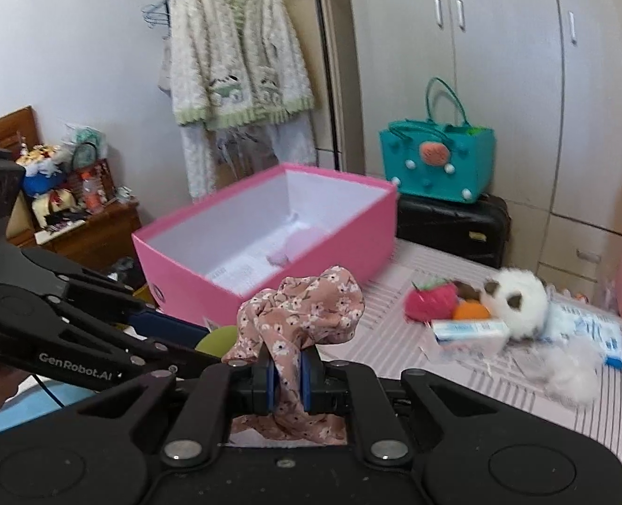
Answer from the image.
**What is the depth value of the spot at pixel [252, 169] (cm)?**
about 188.3 centimetres

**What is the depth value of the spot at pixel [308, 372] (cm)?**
about 10.6 centimetres

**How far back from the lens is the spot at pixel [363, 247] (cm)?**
about 42.3 centimetres

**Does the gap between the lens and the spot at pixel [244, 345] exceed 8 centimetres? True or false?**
true

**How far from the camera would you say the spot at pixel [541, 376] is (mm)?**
about 291 millimetres

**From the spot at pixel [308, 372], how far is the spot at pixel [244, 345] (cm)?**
about 3.2 centimetres

